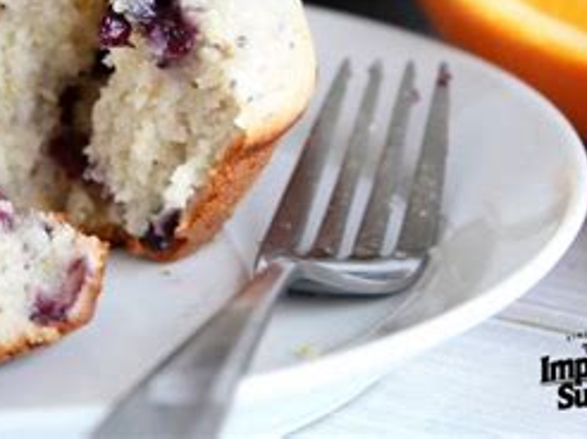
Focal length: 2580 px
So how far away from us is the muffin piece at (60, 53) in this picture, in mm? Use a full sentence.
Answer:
The camera is separated from the muffin piece at (60, 53) by 378 millimetres.
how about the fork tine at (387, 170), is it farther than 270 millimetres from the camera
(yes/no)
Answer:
yes
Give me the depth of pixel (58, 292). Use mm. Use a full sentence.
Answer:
From the viewpoint of this photo, pixel (58, 292) is 344 millimetres away.
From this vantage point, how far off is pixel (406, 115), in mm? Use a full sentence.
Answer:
Relative to the camera, pixel (406, 115) sits at a depth of 395 millimetres.
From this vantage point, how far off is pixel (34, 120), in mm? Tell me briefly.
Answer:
The image puts pixel (34, 120) at a depth of 382 millimetres.
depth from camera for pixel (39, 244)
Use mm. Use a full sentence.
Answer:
Relative to the camera, pixel (39, 244) sits at a depth of 347 millimetres.
